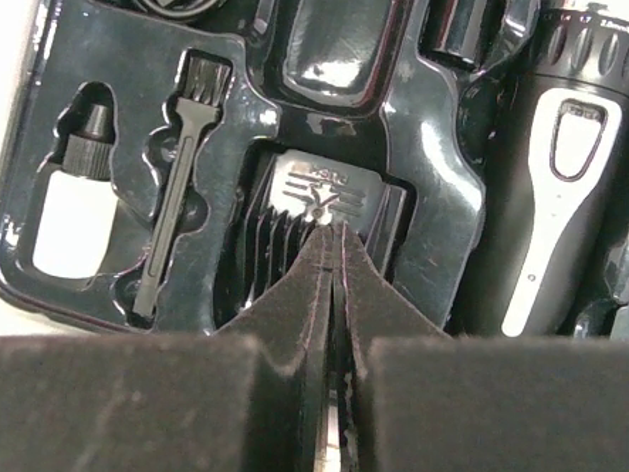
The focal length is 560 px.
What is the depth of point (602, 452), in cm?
3.0
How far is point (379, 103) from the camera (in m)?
0.164
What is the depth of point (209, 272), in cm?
16.6
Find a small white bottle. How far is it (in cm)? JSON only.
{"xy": [71, 221], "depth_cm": 16.9}
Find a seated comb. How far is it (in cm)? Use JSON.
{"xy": [318, 212], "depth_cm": 16.8}
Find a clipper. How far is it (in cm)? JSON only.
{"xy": [581, 93], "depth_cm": 15.9}
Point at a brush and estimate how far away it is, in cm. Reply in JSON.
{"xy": [176, 191], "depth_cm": 16.8}
